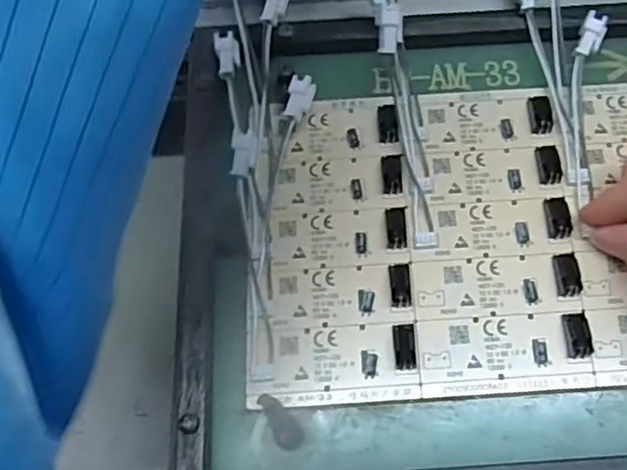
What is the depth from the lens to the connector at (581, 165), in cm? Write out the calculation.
Edge pixels: (594, 11), (576, 204)
Physical span parallel to the image plane: about 8.1 cm
Span in pixels = sqrt((594 - 576)^2 + (204 - 11)^2) = 194 px
Focal length: about 630 px
Distance = focal length * physical span / span in pixels = 630 * 8.1 / 194 = 26.3 cm
